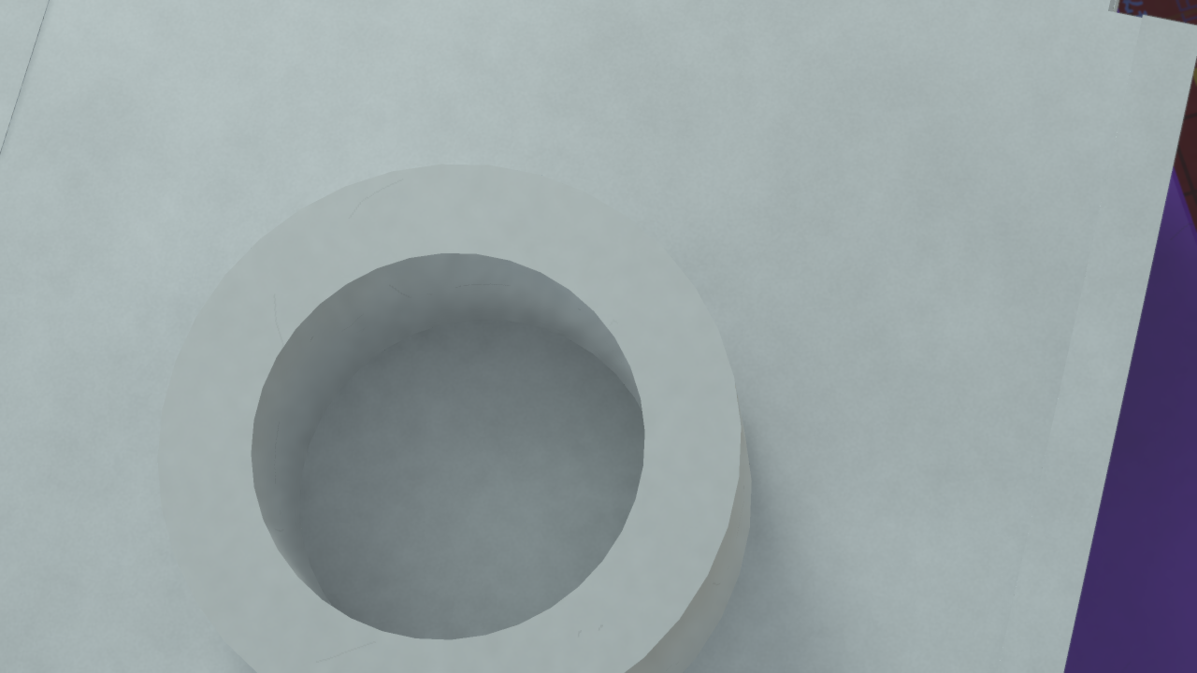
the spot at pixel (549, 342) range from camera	603 mm
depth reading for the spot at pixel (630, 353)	551 mm
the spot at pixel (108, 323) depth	614 mm
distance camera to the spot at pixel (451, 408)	602 mm
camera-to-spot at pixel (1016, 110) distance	607 mm
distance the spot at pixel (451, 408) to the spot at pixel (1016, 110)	135 mm
